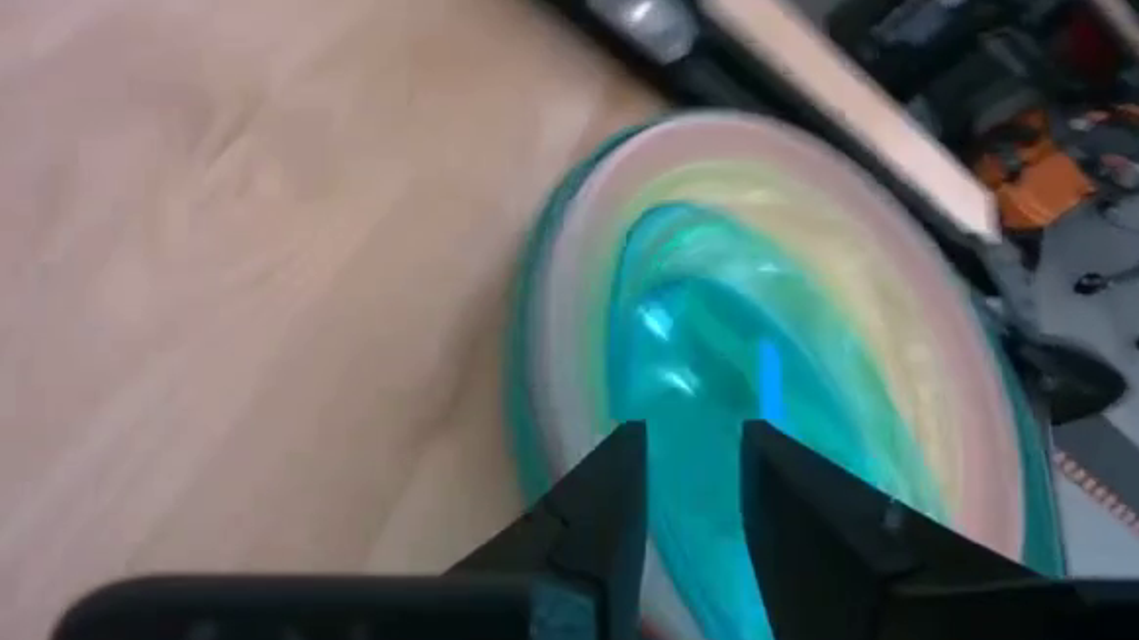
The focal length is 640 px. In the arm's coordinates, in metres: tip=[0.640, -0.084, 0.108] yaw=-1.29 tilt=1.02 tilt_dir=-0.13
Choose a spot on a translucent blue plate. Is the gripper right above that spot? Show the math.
Translucent blue plate: at (685, 331)
Going straight down, the gripper lands at: (471, 552)
Gap right in the picture ≈ 0.041 m
Gap up in the picture ≈ 0.061 m
Picture right, in the arm's axes = (cos(yaw), sin(yaw)) = (cos(-1.29), sin(-1.29)) = (0.277, -0.961)
Picture up, in the arm's axes = (-sin(yaw), cos(yaw)) = (0.961, 0.277)
Move = gap right × picture right + gap up × picture up = 0.041 × (0.277, -0.961) + 0.061 × (0.961, 0.277) = (0.070, -0.023) m
Goal = tip + move = (0.640, -0.084) + (0.070, -0.023) = (0.710, -0.107) m
Distance to move = √(0.070² + (-0.023)²) = 0.074 m
Lined up (within 0.02 m)? 0.074 ≥ 0.02, so no
